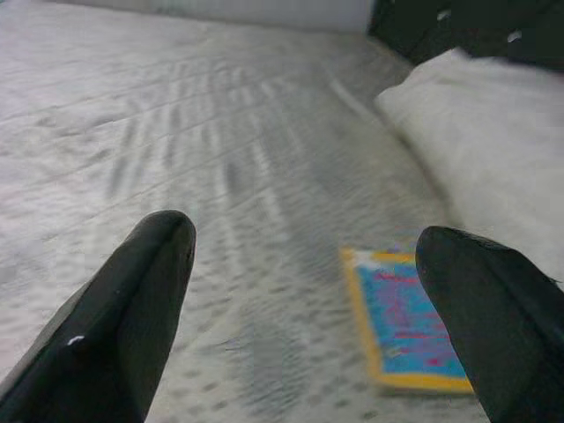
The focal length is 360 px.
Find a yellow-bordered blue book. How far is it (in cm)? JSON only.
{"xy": [401, 330], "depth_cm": 34.0}
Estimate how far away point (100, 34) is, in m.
0.943
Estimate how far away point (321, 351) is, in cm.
31.7
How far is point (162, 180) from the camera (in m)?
0.480
